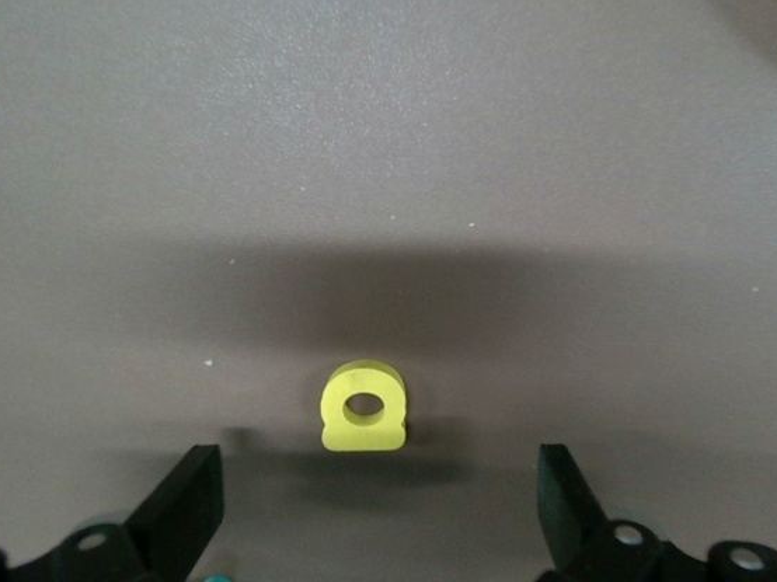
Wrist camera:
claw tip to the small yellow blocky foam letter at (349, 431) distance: 1.5 cm.
